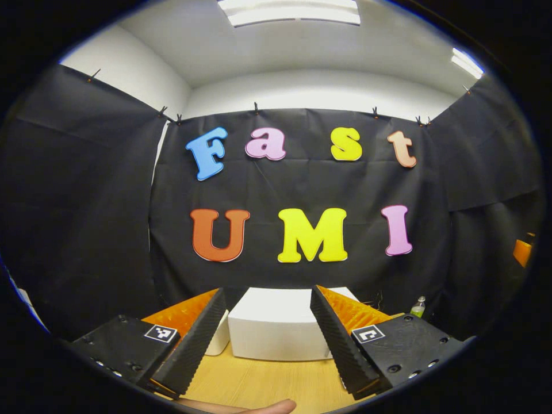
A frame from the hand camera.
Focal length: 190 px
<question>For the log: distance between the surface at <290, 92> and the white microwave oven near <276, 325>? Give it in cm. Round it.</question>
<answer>200cm.</answer>
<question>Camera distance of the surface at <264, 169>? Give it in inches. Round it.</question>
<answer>38in.</answer>
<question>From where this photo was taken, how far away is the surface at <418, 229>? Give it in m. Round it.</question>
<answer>0.81m.</answer>
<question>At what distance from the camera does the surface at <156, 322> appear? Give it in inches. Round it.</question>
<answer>3in.</answer>
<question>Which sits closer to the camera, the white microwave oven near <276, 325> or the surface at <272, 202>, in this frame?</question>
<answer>The white microwave oven near <276, 325>.</answer>
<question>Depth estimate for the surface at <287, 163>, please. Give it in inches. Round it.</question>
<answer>38in.</answer>
